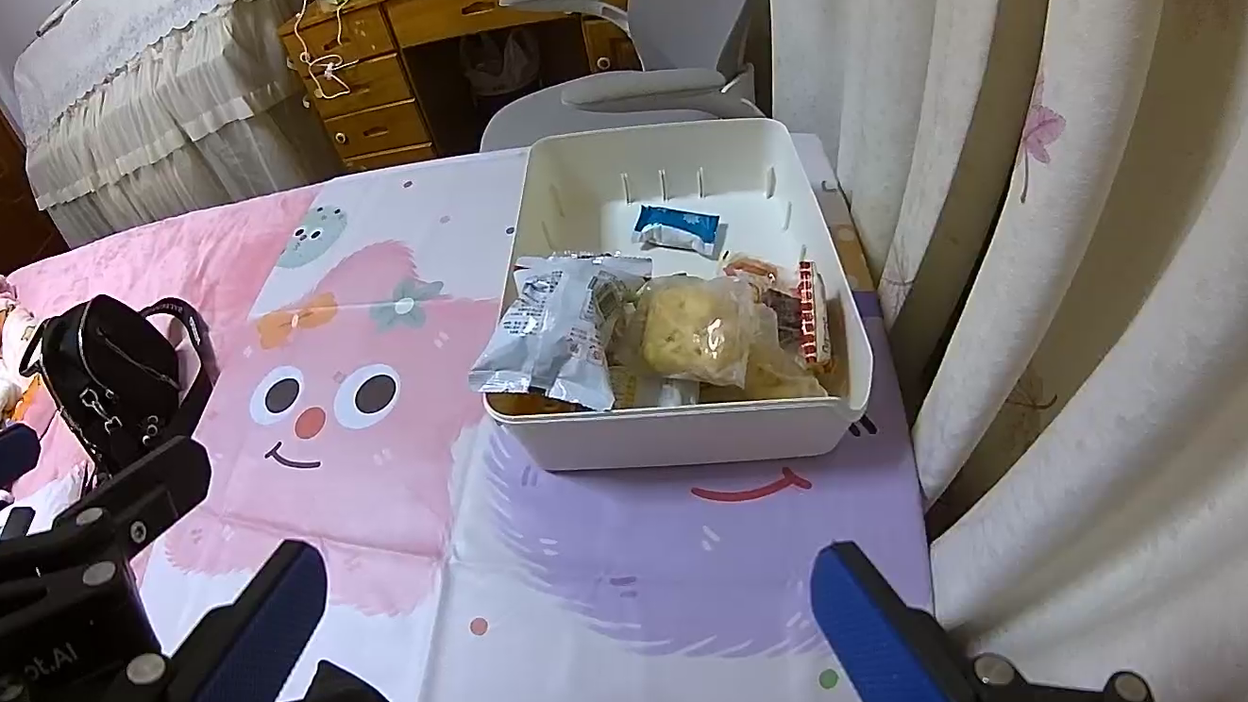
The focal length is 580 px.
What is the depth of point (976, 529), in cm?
25.4
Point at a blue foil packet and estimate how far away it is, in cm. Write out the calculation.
Position in the image: (663, 227)
Endpoints: (637, 224), (716, 236)
Apparent size = sqrt((716 - 637)^2 + (236 - 224)^2) = 80 px
Actual size ≈ 7.5 cm
Depth = focal length * actual size / apparent size = 580 * 7.5 / 80 = 54.4 cm
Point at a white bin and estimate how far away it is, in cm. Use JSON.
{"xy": [590, 185], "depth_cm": 56.0}
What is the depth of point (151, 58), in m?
1.265
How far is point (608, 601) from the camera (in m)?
0.353
